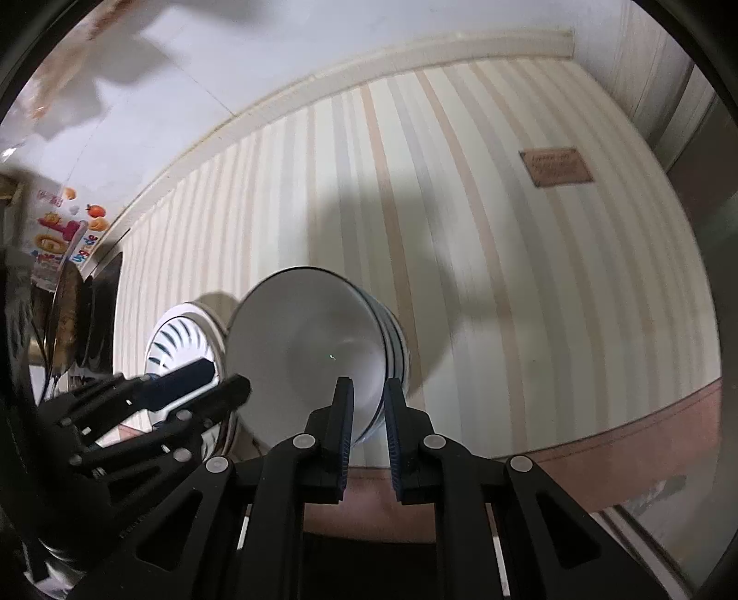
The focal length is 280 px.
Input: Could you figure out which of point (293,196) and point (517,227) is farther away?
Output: Point (293,196) is the more distant one.
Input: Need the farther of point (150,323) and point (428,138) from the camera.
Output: Point (150,323), it's more distant.
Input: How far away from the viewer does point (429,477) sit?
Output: Point (429,477) sits about 6.9 centimeters away.
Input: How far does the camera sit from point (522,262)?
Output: Point (522,262) sits about 21.6 centimeters away.
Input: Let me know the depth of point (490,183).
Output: Approximately 23.4 centimeters.
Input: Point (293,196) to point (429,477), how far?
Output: Close to 31.4 centimeters.
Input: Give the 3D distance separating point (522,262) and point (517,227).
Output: About 3.2 centimeters, straight-line.
